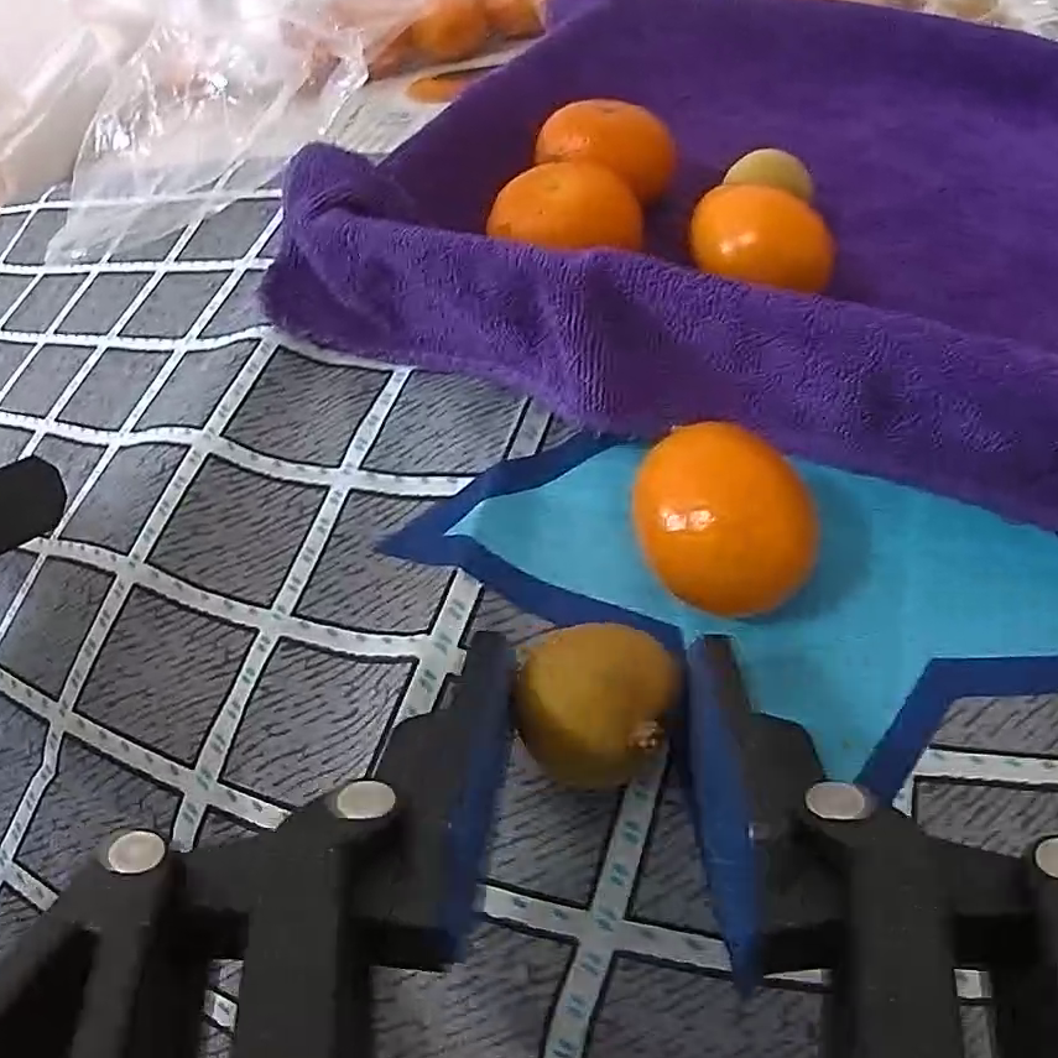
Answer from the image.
Sweeping upward from the bottom border of the picture, would the small yellow-brown fruit @ (594, 702) be reached after the loose orange @ (723, 519)? no
To centre the loose orange @ (723, 519) in the photo, should the loose orange @ (723, 519) be slid left or right, as seen from the camera? left
If I'm looking into the lens and want the greenish fruit @ (770, 170) moved next to the small yellow-brown fruit @ (594, 702), do I move it to my right or left? right
If a divider were set up midway between the greenish fruit @ (770, 170) and the small yellow-brown fruit @ (594, 702), which compartment would the greenish fruit @ (770, 170) end up in, from the camera's view: left or right? right
For a narrow frame that holds only half the photo, right or left, which half should go in so the loose orange @ (723, 519) is included? right
If the greenish fruit @ (770, 170) were put where the small yellow-brown fruit @ (594, 702) is and the small yellow-brown fruit @ (594, 702) where the greenish fruit @ (770, 170) is, would the small yellow-brown fruit @ (594, 702) be moving toward the camera? no
